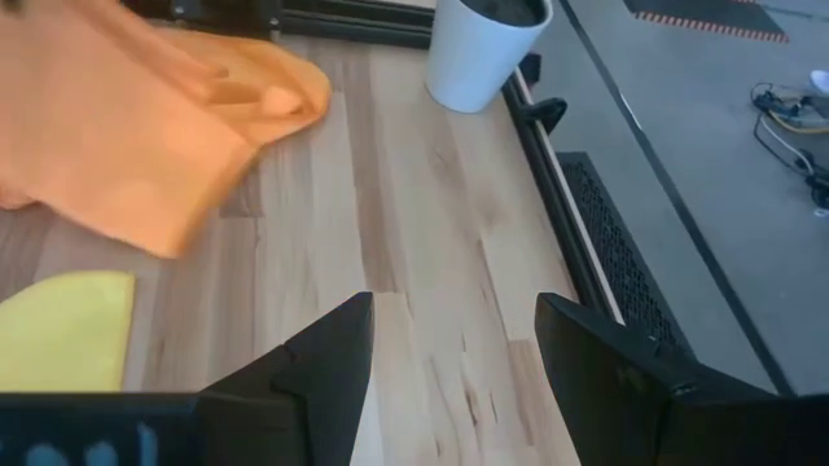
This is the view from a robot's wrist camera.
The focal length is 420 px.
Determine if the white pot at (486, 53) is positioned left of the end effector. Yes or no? No
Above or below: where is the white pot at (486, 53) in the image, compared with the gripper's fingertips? Above
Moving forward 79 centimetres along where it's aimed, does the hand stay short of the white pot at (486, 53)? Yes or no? No
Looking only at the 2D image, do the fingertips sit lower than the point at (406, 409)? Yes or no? No
